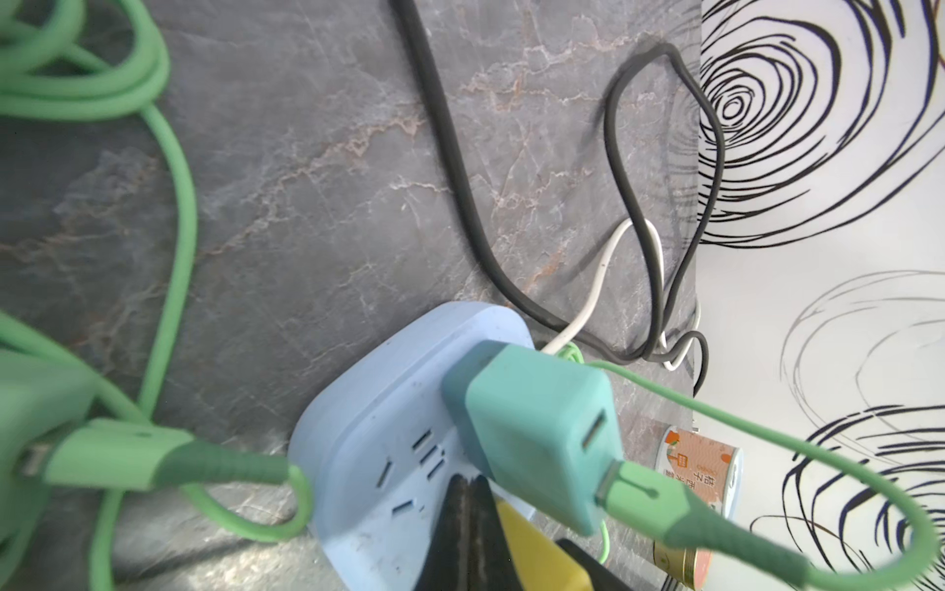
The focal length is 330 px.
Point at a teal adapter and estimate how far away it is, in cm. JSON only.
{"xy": [529, 405], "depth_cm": 8.4}
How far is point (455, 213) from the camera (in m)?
0.14
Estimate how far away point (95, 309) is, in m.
0.08
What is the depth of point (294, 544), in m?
0.11
